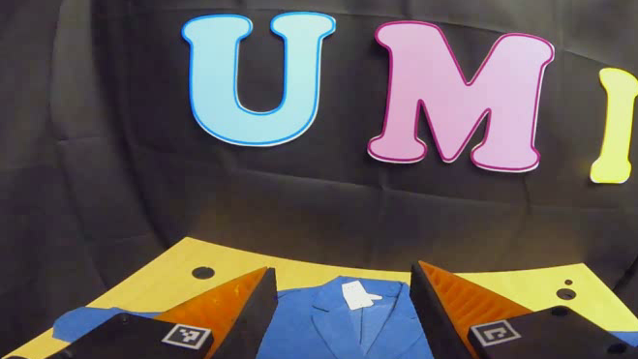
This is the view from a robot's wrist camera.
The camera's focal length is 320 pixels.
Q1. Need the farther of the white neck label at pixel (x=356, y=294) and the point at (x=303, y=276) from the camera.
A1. The point at (x=303, y=276)

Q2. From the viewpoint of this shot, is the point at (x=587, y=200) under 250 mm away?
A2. No

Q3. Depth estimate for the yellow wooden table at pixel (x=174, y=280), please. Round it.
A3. Roughly 62 cm

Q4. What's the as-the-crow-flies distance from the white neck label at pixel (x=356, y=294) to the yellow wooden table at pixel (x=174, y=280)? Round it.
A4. Roughly 40 cm

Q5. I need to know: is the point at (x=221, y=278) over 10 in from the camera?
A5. Yes

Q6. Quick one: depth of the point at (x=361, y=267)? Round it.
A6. Roughly 74 cm

